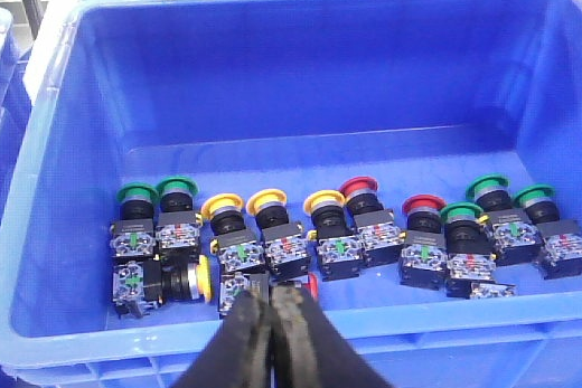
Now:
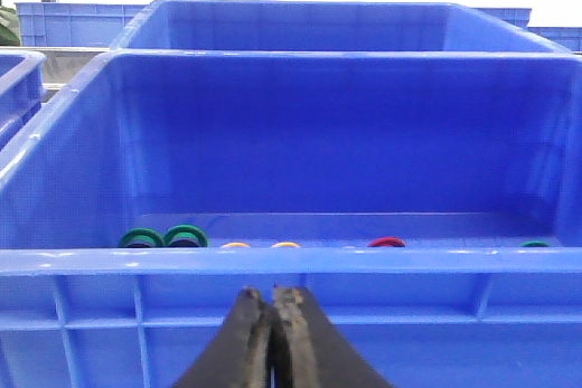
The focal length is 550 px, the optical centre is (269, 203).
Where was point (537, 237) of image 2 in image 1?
[500, 152]
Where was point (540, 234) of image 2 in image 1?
[502, 148]
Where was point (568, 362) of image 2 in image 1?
[487, 356]
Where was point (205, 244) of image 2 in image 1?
[196, 192]
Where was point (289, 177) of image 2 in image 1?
[268, 108]
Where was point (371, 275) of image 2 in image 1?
hidden
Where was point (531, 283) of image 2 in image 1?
[458, 328]
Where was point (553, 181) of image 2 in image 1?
[520, 99]
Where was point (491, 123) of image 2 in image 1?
[465, 47]
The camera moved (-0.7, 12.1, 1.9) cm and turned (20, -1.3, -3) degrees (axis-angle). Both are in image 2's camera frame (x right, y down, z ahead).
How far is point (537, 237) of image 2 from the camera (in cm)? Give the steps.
Same point in image 1: (500, 152)
Lens distortion: small
Corrected for the turn = (500, 152) rotated by (-20, 1.3, 3) degrees = (520, 361)
Disparity in y = 361 - 237 = 124 px
Pixels from centre = 361 - 203 = 158 px
Depth = (focal length · move down - pixels from centre · move ahead) / disparity = (550 · 12.1 - 158 · 1.9) / 124 = (6655 - 300.2) / 124 = 6354.8 / 124 = 51.2 cm
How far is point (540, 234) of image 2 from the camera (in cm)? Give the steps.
Same point in image 1: (502, 148)
Lens distortion: small
Corrected for the turn = (502, 148) rotated by (-20, 1.3, 3) degrees = (522, 357)
Disparity in y = 357 - 234 = 123 px
Pixels from centre = 357 - 203 = 154 px
Depth = (focal length · move down - pixels from centre · move ahead) / disparity = (550 · 12.1 - 154 · 1.9) / 123 = (6655 - 292.6) / 123 = 6362.4 / 123 = 51.7 cm
